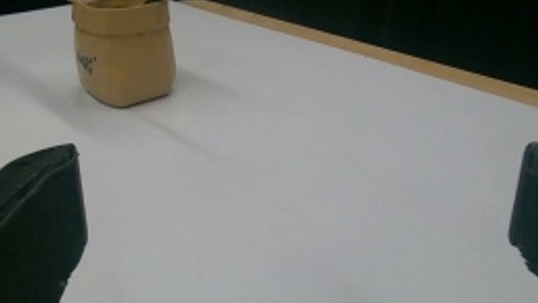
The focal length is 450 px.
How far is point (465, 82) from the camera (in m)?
0.466
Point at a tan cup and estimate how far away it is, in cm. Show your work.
Position in the image: (123, 50)
Opposite edges: (77, 51), (171, 39)
Span in the image = √((171 − 77)² + (51 − 39)²) = 95 px
True span ≈ 7.0 cm
Distance from the camera = focal length × true span ÷ span in the image = 450 × 7.0 ÷ 95 = 33.2 cm
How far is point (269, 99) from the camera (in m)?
0.369
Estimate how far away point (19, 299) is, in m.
0.066
